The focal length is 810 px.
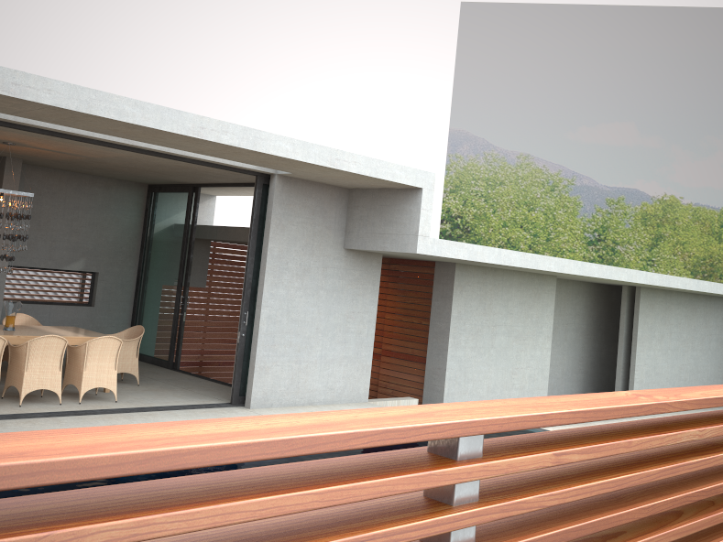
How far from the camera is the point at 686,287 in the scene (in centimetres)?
1750

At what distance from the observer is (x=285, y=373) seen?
11735mm

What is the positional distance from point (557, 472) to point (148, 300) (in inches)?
540

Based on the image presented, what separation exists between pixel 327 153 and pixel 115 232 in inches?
254

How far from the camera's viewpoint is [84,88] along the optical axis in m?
7.77

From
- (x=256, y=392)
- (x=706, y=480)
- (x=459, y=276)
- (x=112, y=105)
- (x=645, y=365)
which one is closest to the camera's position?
(x=706, y=480)

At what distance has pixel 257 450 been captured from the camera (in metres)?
1.20

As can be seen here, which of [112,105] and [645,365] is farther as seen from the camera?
[645,365]

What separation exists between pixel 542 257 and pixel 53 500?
12.8 metres

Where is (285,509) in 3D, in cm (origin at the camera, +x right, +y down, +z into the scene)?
(-11, 36, 125)

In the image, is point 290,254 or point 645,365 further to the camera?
point 645,365

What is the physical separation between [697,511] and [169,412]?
8.89 m

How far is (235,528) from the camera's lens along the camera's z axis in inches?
52.6

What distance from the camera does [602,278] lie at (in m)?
15.3

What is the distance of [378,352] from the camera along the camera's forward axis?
15895mm

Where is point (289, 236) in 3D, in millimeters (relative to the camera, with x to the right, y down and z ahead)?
(-1032, -495, 11592)

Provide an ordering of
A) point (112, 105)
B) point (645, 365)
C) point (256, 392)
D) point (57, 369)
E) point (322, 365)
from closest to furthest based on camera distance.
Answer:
point (112, 105) < point (57, 369) < point (256, 392) < point (322, 365) < point (645, 365)

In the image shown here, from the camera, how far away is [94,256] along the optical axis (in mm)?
14699

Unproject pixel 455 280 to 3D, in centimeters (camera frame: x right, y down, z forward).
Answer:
(167, 16, 1429)

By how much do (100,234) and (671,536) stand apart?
13774mm

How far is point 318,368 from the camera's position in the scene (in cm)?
1217

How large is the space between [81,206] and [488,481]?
542 inches

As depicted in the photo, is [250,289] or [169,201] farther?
[169,201]
